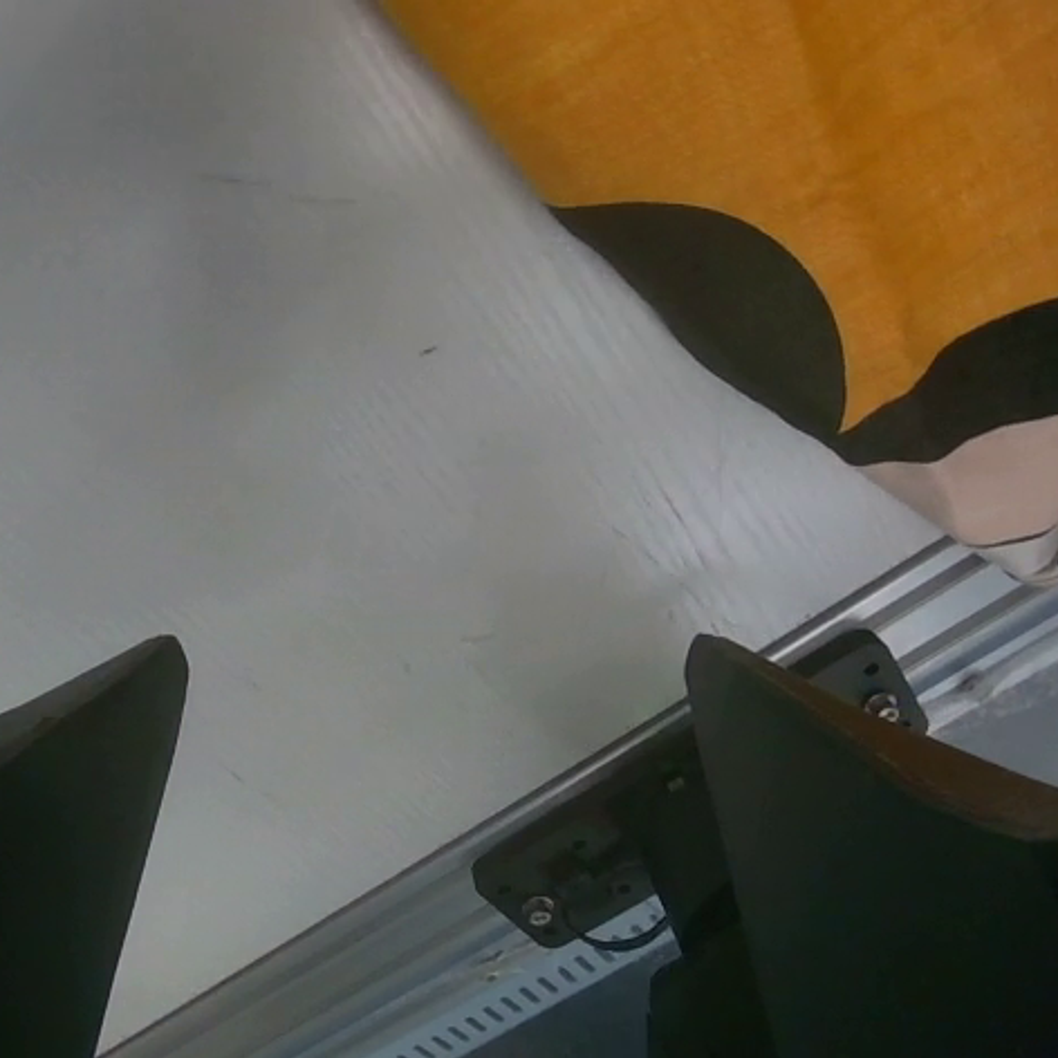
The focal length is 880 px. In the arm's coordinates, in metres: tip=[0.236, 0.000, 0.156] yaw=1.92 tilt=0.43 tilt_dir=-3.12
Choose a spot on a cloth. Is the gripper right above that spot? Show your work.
Cloth: at (877, 202)
Where the gripper would land: (367, 400)
Error right in the picture ~ 0.132 m
Error up in the picture ~ 0.059 m
Picture right, in the arm's axes = (cos(yaw), sin(yaw)) = (cos(1.92), sin(1.92)) = (-0.342, 0.940)
Picture up, in the arm's axes = (-sin(yaw), cos(yaw)) = (-0.940, -0.342)
Move = error right * picture right + error up * picture up = 0.132 * (-0.342, 0.940) + 0.059 * (-0.940, -0.342) = (-0.101, 0.104) m
New position = tip + move = (0.236, 0.000) + (-0.101, 0.104) = (0.135, 0.104) m
Distance to move = sqrt((-0.101)**2 + 0.104**2) = 0.145 m
Lined up (within 0.02 m)? 0.145 >= 0.02, so no
